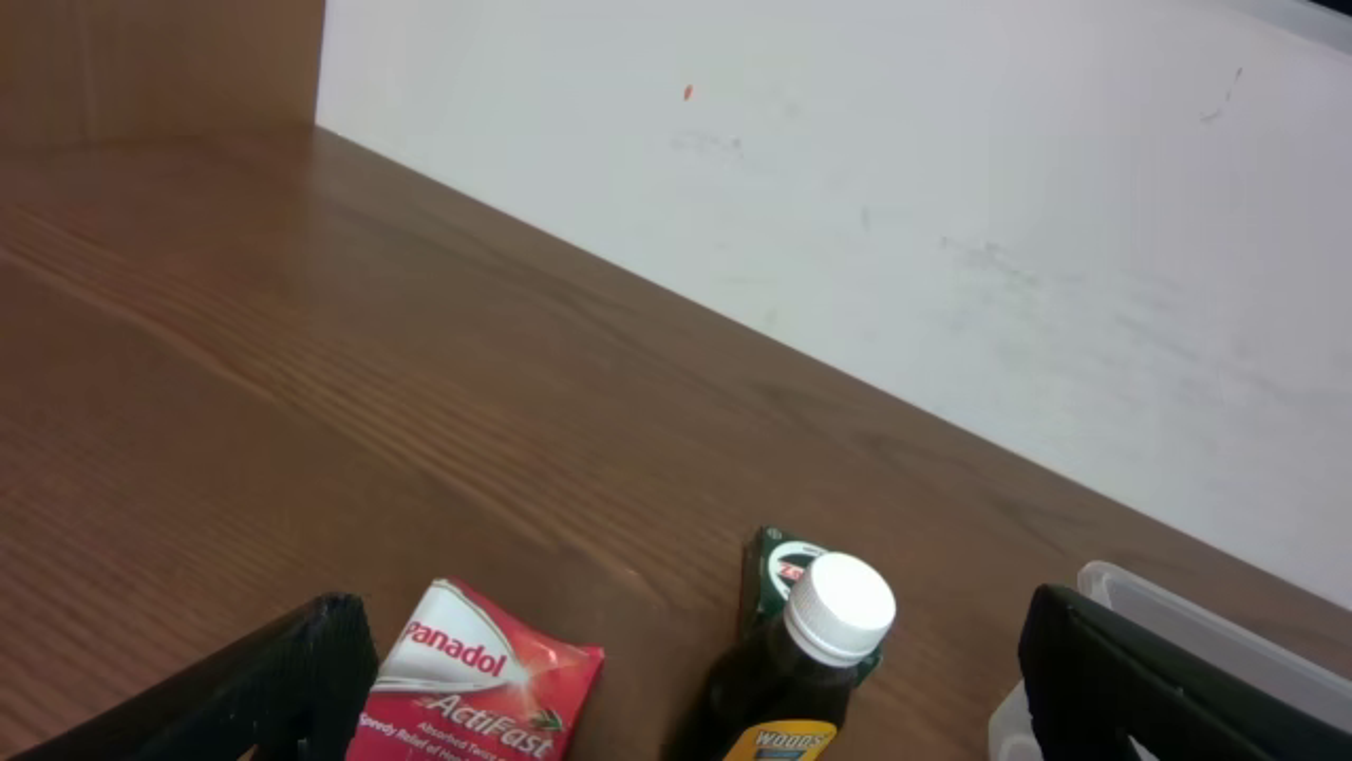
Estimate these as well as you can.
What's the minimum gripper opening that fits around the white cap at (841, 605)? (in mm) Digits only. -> 29
